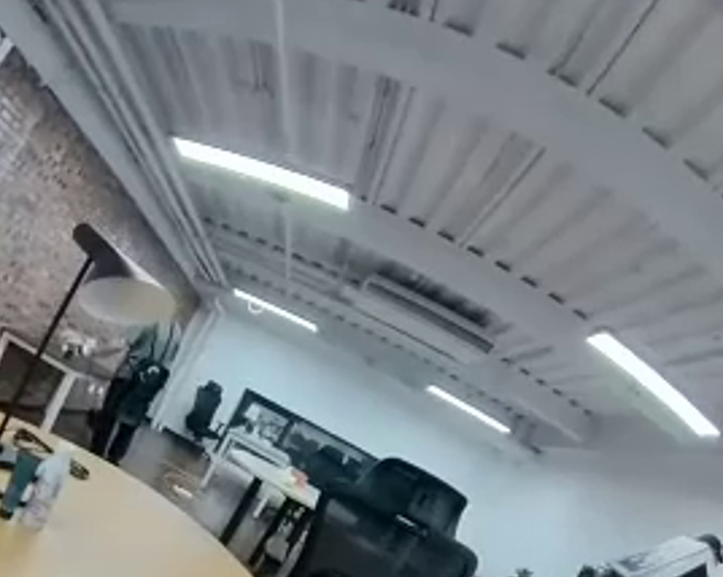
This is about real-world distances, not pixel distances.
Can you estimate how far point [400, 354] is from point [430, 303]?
approx. 1.41 metres
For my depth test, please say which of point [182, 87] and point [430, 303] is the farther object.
point [430, 303]
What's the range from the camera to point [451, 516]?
approx. 1.20 metres
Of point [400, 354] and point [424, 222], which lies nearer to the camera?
point [424, 222]
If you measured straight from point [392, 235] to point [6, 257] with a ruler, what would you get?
approx. 3.02 metres
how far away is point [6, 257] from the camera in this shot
approx. 2.25 metres
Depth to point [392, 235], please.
approx. 3.66 metres
